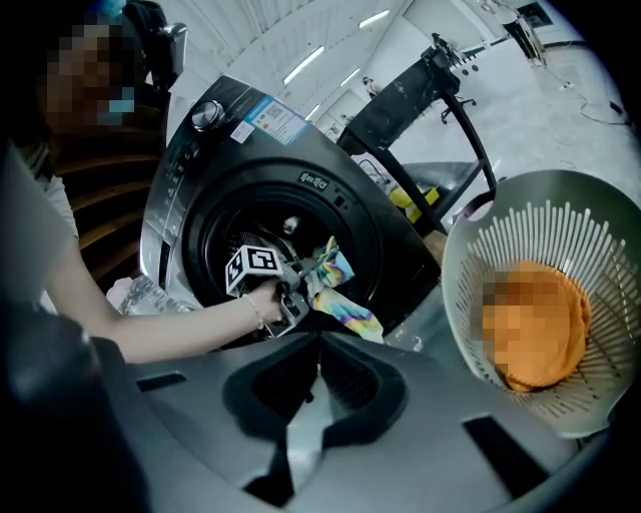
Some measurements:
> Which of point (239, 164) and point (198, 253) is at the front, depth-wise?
Point (239, 164).
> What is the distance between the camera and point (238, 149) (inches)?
8.7 inches.
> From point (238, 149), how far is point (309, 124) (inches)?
5.5 inches.
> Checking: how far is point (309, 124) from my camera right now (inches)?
9.1 inches.
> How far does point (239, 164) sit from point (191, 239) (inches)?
7.9 inches.
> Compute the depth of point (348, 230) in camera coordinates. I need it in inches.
13.1 inches.
